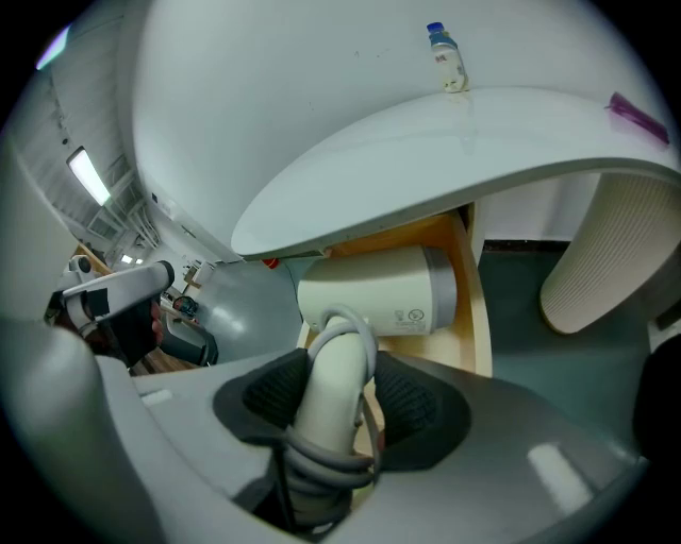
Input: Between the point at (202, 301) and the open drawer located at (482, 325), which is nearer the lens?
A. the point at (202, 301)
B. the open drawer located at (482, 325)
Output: B
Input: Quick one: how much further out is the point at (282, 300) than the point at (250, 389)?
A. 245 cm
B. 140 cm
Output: B
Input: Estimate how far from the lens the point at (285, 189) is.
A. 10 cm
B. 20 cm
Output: B
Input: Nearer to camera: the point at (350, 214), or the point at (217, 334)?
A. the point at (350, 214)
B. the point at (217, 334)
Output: A
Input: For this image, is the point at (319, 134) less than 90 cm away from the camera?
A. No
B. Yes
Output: B
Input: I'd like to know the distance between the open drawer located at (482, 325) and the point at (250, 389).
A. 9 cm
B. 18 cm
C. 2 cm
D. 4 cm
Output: B
